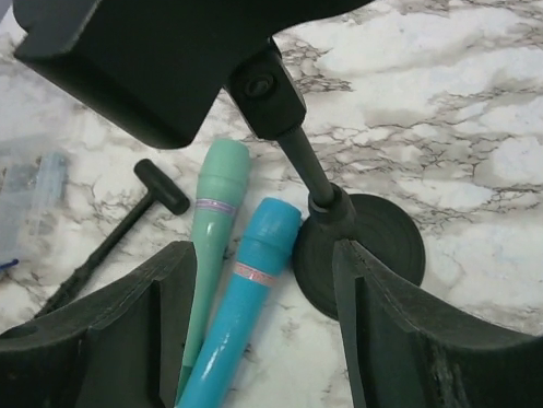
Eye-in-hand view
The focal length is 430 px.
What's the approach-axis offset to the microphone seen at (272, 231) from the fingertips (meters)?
0.125 m or so.

